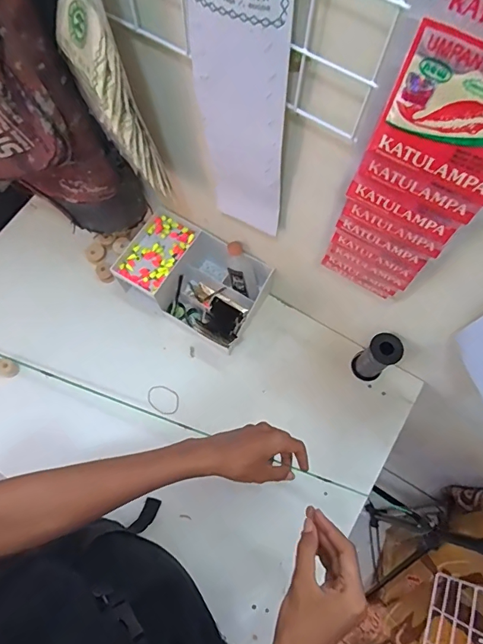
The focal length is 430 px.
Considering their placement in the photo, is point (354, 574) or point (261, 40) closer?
point (261, 40)

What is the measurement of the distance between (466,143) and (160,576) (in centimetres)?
53.1

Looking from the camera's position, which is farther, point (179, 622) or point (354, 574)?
point (179, 622)

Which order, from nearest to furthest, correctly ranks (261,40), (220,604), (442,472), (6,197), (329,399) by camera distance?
(261,40)
(220,604)
(329,399)
(6,197)
(442,472)

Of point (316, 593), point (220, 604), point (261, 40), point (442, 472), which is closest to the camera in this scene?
point (261, 40)

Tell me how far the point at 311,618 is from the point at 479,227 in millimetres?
391

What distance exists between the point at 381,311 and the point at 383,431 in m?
0.218

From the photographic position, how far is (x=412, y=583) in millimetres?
1067

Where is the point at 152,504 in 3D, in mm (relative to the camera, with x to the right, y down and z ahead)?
(-140, 285, 676)

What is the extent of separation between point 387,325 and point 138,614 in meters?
0.485

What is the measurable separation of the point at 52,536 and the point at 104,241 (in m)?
0.535

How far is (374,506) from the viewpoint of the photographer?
1283mm

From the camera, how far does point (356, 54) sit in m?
0.328

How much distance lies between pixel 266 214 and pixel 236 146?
4.53 inches

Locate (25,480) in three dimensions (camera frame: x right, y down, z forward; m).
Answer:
(-0.203, 0.149, 0.406)

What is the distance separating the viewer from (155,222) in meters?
0.738

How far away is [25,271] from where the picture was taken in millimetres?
822

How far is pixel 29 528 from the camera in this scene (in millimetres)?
388

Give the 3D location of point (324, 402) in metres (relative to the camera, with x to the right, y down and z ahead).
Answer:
(0.144, 0.140, 0.746)

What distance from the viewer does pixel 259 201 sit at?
538mm

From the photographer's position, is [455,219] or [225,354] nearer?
[455,219]

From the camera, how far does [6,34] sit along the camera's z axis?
41.1 centimetres

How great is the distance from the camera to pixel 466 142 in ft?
0.972
